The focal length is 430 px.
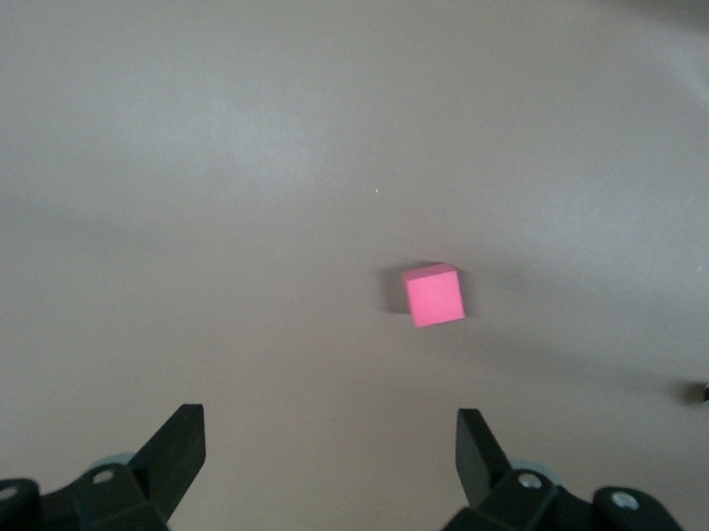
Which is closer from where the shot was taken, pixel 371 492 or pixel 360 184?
pixel 360 184

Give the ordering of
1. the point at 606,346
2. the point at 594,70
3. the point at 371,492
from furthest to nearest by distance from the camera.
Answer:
the point at 371,492 → the point at 606,346 → the point at 594,70

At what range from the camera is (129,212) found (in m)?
0.567

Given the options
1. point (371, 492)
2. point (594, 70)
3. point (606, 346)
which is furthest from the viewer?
point (371, 492)

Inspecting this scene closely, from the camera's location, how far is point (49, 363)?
606 mm

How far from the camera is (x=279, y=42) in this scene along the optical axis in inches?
20.67

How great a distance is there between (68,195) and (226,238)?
0.218m

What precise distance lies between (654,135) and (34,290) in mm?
841

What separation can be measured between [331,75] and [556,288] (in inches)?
15.70

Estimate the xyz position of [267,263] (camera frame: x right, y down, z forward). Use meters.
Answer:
(-0.121, -0.009, 0.573)

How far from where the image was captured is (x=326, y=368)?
595 millimetres

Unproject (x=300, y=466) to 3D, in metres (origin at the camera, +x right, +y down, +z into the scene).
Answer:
(-0.083, 0.286, 0.622)

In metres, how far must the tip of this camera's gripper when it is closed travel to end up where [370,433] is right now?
0.477

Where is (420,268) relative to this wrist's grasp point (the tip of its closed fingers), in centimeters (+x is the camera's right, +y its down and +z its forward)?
(9.3, -6.5, 40.3)

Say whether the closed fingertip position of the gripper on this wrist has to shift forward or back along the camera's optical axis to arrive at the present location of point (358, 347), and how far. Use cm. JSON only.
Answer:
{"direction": "forward", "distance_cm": 42.5}

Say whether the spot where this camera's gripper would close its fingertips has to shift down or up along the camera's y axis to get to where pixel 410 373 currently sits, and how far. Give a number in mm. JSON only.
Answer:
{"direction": "down", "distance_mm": 80}

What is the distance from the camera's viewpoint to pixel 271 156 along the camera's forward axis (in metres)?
0.549

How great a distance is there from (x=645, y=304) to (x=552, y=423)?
0.204 meters

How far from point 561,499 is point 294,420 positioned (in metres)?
0.550

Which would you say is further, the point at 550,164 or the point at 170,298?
the point at 170,298

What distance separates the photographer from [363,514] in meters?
0.632

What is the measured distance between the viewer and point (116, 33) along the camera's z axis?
0.529 m

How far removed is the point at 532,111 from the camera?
0.530 m

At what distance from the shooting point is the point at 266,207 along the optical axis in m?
0.560

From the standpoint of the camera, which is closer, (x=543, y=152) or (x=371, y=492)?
(x=543, y=152)

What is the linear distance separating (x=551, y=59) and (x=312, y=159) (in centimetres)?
31.7

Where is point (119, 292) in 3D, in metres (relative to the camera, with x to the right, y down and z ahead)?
(-0.328, 0.031, 0.585)
